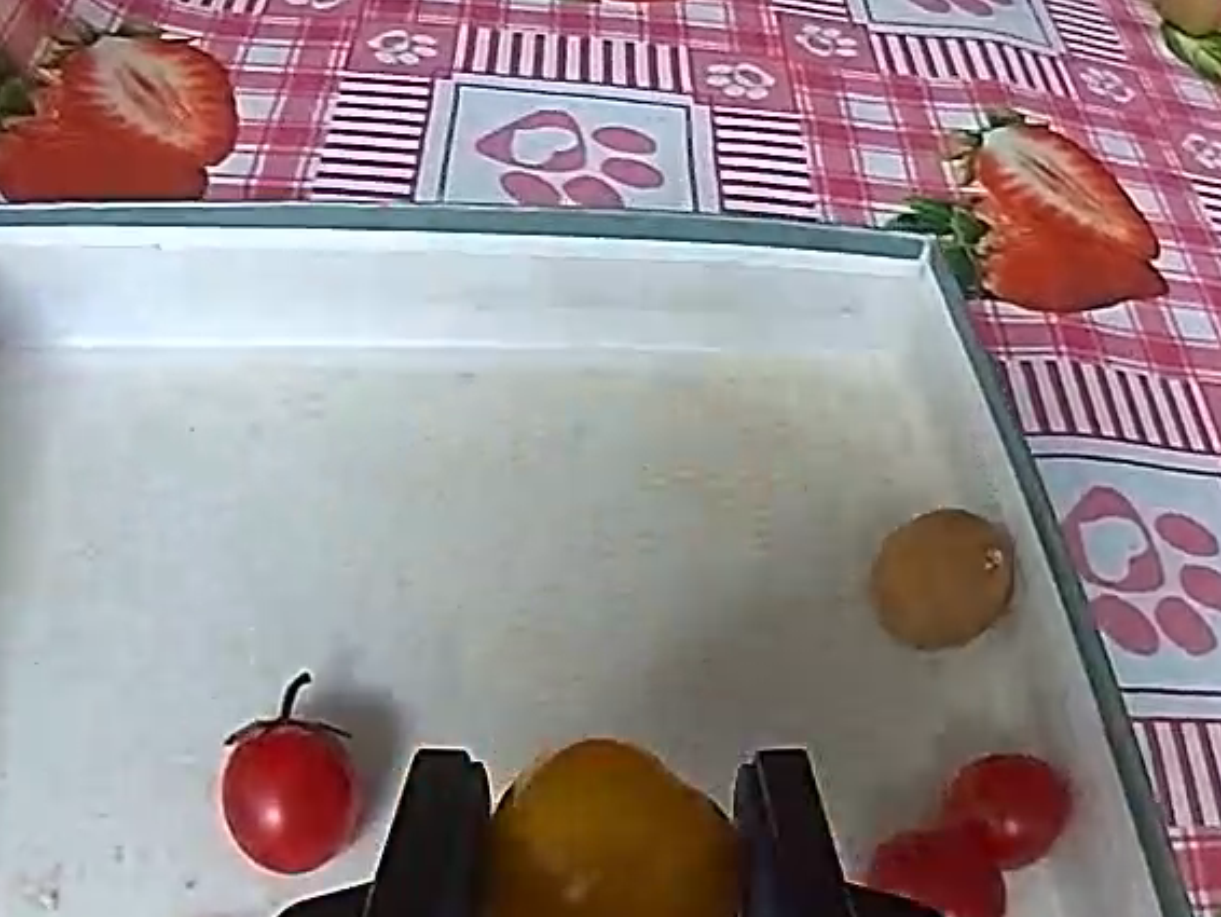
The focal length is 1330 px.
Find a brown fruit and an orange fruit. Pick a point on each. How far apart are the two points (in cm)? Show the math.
Brown fruit: pixel (941, 585), depth: about 23.8 cm
Orange fruit: pixel (605, 866), depth: about 10.4 cm
Gap across the image: about 6.1 cm
Depth gap = 23.8 - 10.4 = 13.4 cm
Total distance = sqrt(gap across the image^2 + depth gap^2) = sqrt(6.1^2 + 13.4^2) = 14.7 cm
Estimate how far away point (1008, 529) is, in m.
0.25
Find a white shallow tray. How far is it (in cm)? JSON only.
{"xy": [533, 486], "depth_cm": 26.3}
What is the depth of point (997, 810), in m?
0.21
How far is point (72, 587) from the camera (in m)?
0.23
